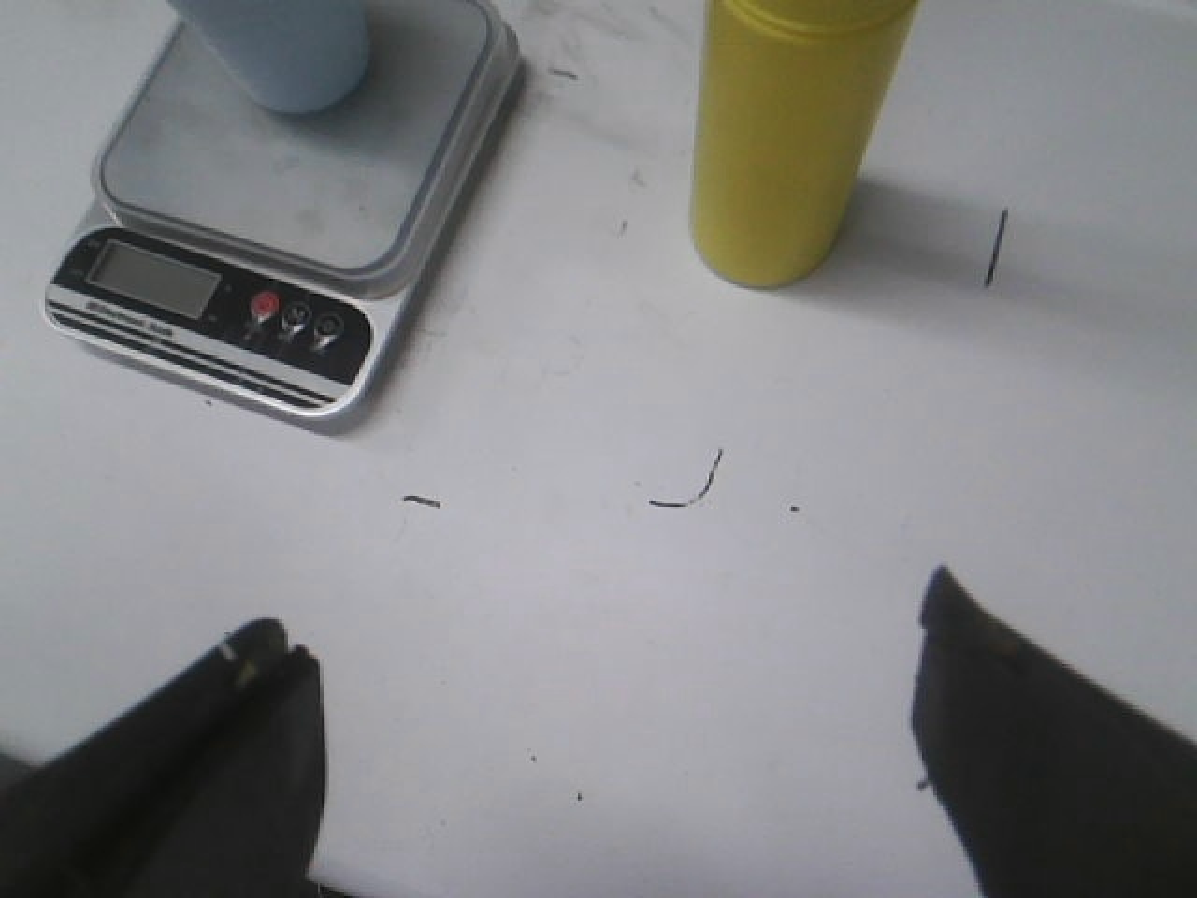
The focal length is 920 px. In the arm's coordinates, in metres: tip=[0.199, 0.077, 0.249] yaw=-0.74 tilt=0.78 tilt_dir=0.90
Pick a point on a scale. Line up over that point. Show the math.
Scale: pixel (251, 247)
Where the gripper would land: (658, 783)
Offset right in the picture ≈ -0.153 m
Offset up in the picture ≈ 0.200 m
Picture right, in the arm's axes = (cos(yaw), sin(yaw)) = (cos(-0.74), sin(-0.74)) = (0.738, -0.674)
Picture up, in the arm's axes = (-sin(yaw), cos(yaw)) = (0.674, 0.738)
Move = offset right · picture right + offset up · picture up = -0.153 · (0.738, -0.674) + 0.200 · (0.674, 0.738) = (0.022, 0.251) m
New position = tip + move = (0.199, 0.077) + (0.022, 0.251) = (0.221, 0.328) m
Distance to move = √(0.022² + 0.251²) = 0.252 m
Lined up before the move (within 0.02 m)? 0.252 ≥ 0.02, so no
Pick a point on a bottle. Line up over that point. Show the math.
Bottle: pixel (795, 70)
Where the gripper would land: (658, 783)
Offset right in the picture ≈ 0.050 m
Offset up in the picture ≈ 0.184 m
Picture right, in the arm's axes = (cos(yaw), sin(yaw)) = (cos(-0.74), sin(-0.74)) = (0.738, -0.674)
Picture up, in the arm's axes = (-sin(yaw), cos(yaw)) = (0.674, 0.738)
Move = offset right · picture right + offset up · picture up = 0.050 · (0.738, -0.674) + 0.184 · (0.674, 0.738) = (0.161, 0.102) m
New position = tip + move = (0.199, 0.077) + (0.161, 0.102) = (0.360, 0.179) m
Distance to move = √(0.161² + 0.102²) = 0.191 m
Lined up before the move (within 0.02 m)? 0.191 ≥ 0.02, so no
